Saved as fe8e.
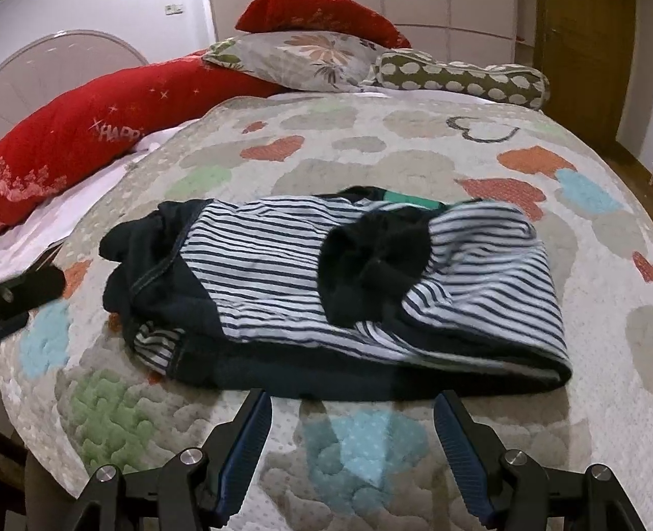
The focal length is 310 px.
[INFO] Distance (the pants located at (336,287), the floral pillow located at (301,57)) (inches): 26.9
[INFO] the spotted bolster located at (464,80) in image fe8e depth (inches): 22.5
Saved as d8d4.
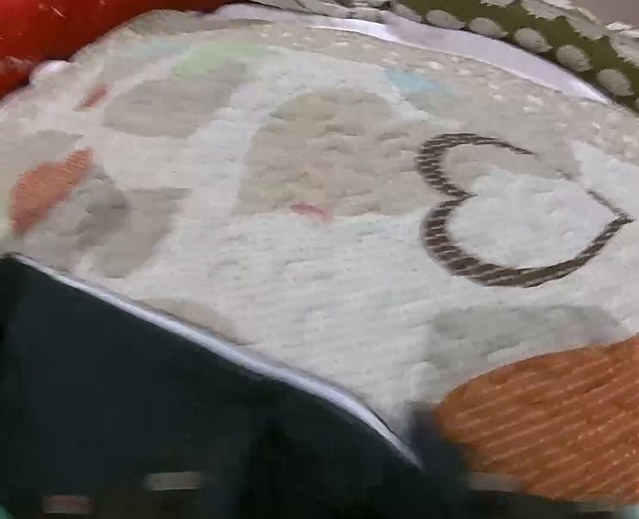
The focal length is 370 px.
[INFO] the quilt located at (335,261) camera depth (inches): 6.0
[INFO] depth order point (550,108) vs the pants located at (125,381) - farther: point (550,108)
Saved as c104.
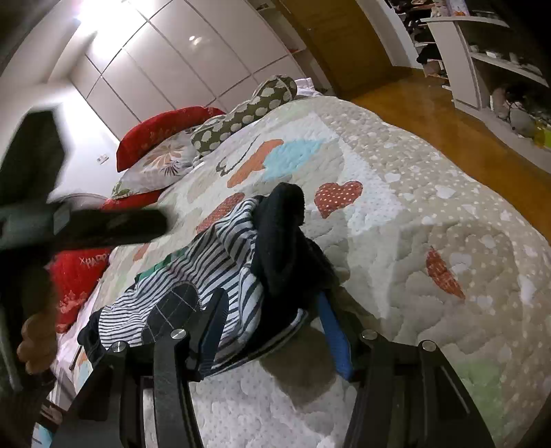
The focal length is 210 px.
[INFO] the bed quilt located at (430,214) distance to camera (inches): 4.3
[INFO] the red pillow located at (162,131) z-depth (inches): 30.4
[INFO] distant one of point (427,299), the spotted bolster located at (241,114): spotted bolster located at (241,114)
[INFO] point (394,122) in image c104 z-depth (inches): 45.6
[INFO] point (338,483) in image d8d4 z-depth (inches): 3.7
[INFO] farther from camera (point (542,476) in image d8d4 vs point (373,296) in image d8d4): point (373,296) in image d8d4
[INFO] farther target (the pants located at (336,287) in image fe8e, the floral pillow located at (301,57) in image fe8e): floral pillow
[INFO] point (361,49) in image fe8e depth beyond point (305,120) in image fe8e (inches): 10.2
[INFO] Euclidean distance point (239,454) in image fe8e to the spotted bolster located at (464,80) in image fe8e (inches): 30.0
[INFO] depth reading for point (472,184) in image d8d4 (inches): 6.8
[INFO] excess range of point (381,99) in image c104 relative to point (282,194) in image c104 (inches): 54.3
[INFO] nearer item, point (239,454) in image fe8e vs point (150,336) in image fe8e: point (239,454) in image fe8e
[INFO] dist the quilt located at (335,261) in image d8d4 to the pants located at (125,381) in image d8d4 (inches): 3.8
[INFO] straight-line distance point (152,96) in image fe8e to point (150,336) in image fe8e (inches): 27.0
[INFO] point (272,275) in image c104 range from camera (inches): 4.0
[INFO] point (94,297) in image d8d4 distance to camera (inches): 5.5
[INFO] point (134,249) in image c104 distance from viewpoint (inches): 20.0
